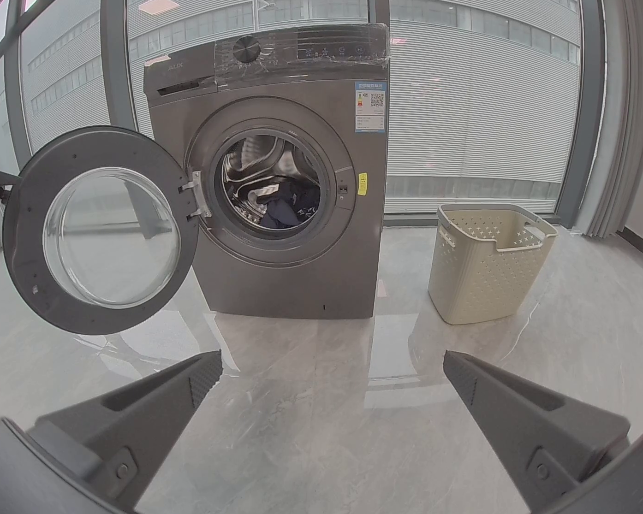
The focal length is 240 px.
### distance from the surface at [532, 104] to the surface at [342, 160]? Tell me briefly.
About 143.7 cm.

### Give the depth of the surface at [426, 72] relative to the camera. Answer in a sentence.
That's 93.0 cm.

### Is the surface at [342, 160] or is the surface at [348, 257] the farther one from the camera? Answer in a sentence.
The farther one is the surface at [348, 257].

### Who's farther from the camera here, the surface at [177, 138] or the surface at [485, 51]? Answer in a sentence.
The surface at [485, 51] is further away.

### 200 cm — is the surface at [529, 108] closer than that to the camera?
Yes.

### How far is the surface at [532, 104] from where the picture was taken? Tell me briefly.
Around 94.2 cm.

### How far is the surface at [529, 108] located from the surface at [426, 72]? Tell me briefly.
71.5 cm or so.

